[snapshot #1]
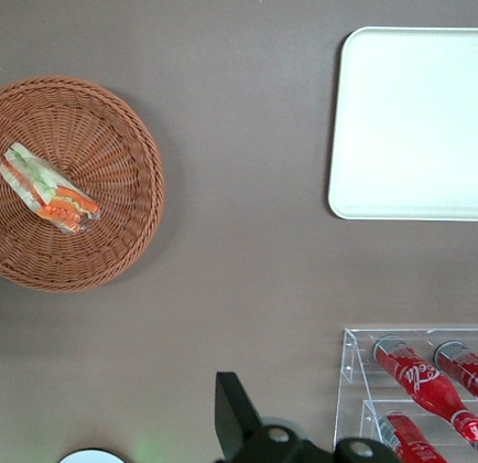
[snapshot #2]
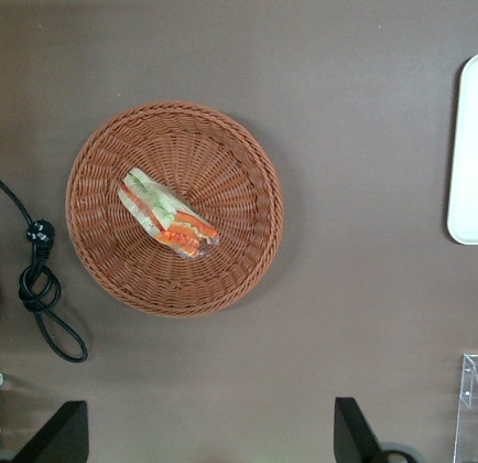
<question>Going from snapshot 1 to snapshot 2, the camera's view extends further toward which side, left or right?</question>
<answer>left</answer>
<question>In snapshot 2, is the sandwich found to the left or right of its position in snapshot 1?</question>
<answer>right</answer>
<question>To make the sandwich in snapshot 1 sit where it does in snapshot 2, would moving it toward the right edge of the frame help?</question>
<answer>yes</answer>
